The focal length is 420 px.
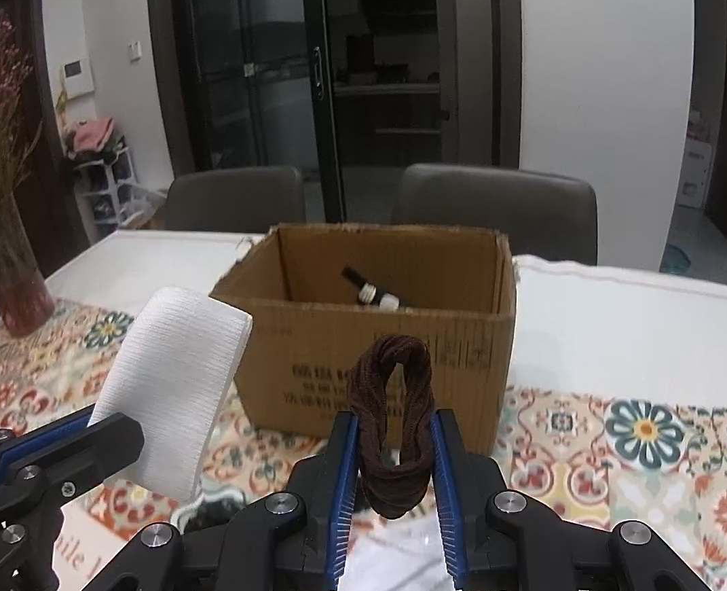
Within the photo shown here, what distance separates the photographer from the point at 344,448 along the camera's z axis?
0.10 m

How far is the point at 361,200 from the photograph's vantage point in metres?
3.00

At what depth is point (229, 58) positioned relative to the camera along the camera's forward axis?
157.3 centimetres

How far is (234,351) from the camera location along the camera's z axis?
0.478 feet

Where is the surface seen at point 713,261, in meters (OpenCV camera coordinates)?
(2.206, -0.249, 1.969)

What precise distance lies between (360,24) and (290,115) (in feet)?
7.11

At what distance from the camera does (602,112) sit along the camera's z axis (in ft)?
3.65

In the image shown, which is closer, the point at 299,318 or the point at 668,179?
the point at 299,318

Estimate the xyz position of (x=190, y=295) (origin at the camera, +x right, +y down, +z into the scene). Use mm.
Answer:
(-64, -1, 145)

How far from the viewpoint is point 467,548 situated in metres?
0.07

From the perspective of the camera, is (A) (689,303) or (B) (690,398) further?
(A) (689,303)

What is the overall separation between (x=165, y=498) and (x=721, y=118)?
3.91m

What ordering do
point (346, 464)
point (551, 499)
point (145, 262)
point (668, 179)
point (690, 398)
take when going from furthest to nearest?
point (668, 179), point (145, 262), point (690, 398), point (551, 499), point (346, 464)

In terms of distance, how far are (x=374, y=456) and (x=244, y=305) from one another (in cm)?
22.1

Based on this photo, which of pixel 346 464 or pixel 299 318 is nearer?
pixel 346 464

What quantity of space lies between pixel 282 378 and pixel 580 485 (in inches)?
10.66

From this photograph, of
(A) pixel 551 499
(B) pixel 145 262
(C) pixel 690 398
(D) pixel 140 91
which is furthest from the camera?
(D) pixel 140 91

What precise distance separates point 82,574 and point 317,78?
64.74 inches

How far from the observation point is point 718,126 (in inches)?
88.59

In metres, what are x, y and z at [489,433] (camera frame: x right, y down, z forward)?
(0.101, 0.111, 0.314)

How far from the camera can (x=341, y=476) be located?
86 mm

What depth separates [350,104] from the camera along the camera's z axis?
336.3 centimetres

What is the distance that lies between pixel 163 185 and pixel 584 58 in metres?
1.93
